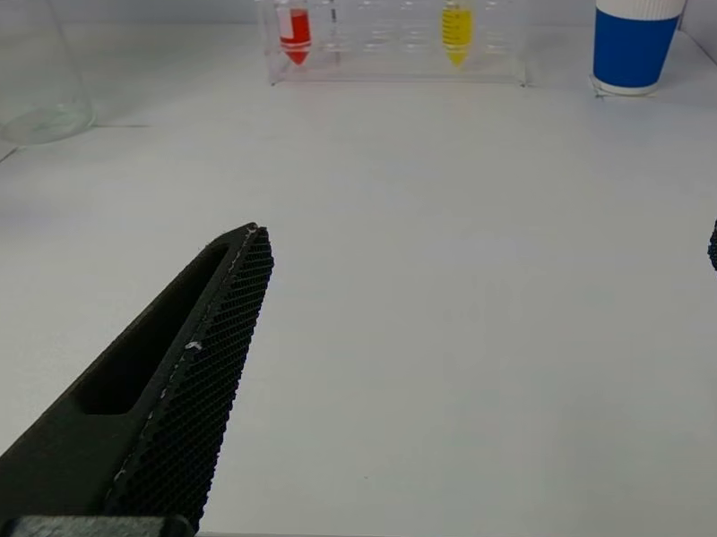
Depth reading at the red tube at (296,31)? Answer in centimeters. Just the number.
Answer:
52.7
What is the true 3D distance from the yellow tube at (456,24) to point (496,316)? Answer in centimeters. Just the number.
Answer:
31.1
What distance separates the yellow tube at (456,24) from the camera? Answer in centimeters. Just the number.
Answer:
49.6
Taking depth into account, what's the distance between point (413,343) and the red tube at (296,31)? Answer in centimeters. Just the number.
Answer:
35.4
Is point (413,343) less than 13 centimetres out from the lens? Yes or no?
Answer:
no
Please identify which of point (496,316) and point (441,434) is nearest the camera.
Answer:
point (441,434)
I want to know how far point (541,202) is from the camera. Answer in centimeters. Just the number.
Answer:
37.0
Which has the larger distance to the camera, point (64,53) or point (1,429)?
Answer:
point (64,53)
